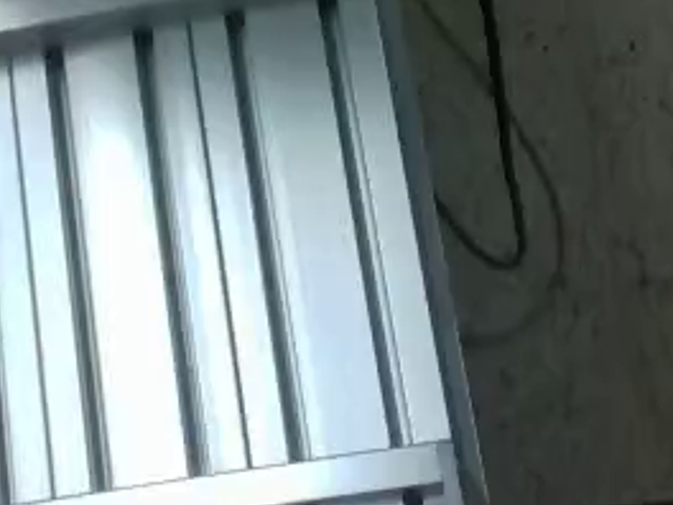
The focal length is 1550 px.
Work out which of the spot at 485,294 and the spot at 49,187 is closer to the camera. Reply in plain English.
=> The spot at 49,187 is nearer the lens.
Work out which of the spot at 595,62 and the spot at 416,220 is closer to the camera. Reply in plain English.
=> The spot at 416,220 is nearer the lens.
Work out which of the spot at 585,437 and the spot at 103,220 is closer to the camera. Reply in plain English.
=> The spot at 103,220 is nearer the lens.
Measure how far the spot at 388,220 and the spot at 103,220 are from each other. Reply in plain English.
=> It's about 9.0 centimeters.
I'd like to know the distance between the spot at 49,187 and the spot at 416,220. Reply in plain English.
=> It comes to 11.6 centimeters.
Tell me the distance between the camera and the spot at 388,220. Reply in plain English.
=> 47.6 centimeters.
